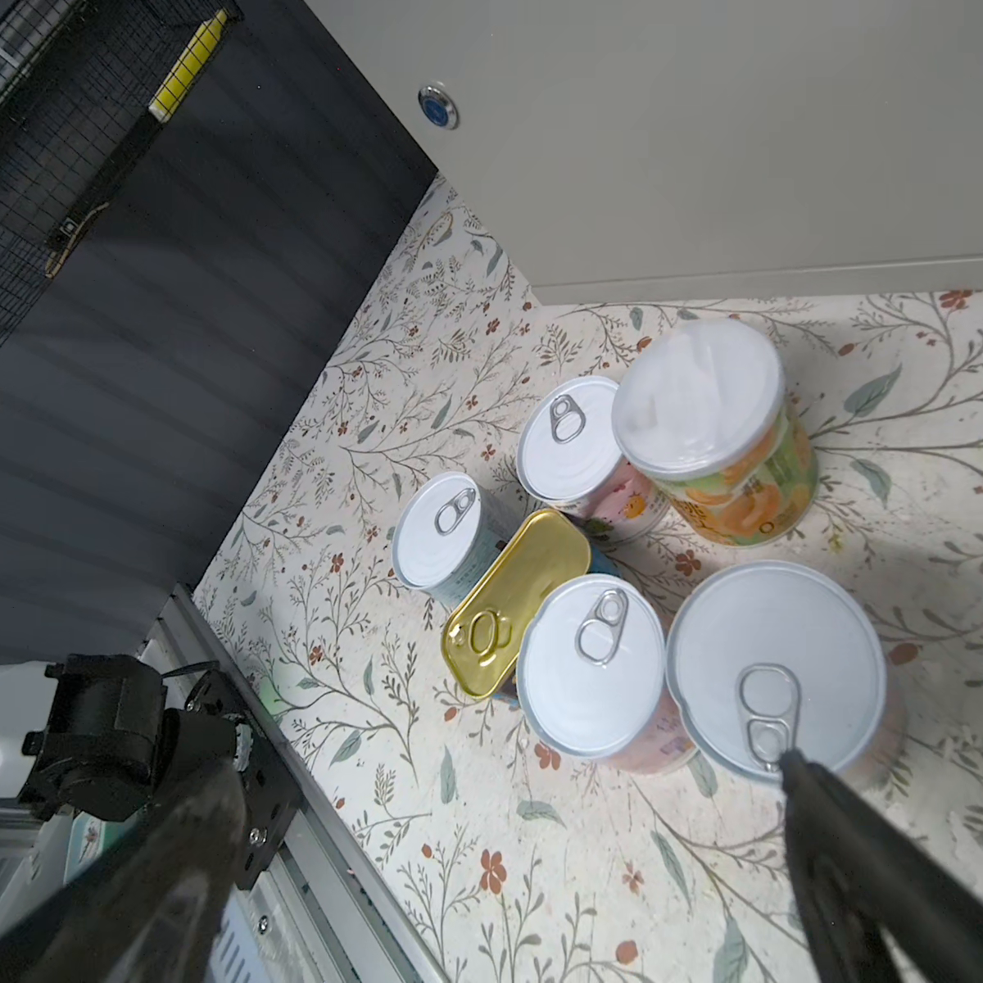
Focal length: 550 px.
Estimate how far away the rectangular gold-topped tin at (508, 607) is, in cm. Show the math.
Actual size ≈ 10.1 cm
Opposite edges: (449, 666), (582, 535)
Size in pixels = √((582 − 449)² + (666 − 535)²) = 187 px
Depth = focal length × actual size ÷ size in pixels = 550 × 10.1 ÷ 187 = 29.7 cm
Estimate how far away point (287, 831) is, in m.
0.395
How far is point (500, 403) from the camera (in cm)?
46.0
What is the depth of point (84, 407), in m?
0.599
